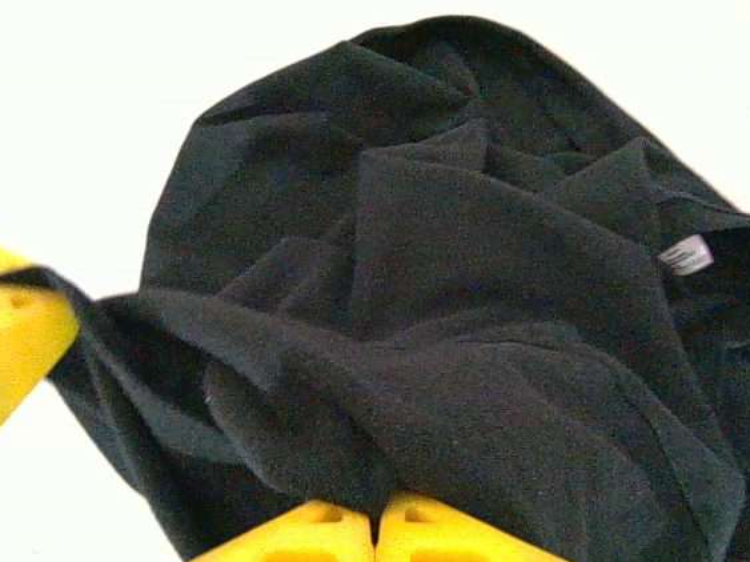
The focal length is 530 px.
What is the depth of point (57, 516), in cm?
28.6
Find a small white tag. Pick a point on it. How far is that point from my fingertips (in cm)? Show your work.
Where the fingertips would meet: pixel (375, 518), depth ≈ 9.3 cm
Small white tag: pixel (684, 255), depth ≈ 23.9 cm
Forward = object depth − fingertip depth = 23.9 − 9.3 = 14.6 cm
Right of the fingertips ≈ 14.5 cm
Down from the fingertips ≈ -6.6 cm
Distance = √(forward² + right² + down²) = √(14.6² + 14.5² + (-6.6)²) = 21.6 cm
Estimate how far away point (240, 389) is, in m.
0.106
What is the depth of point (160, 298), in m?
0.126
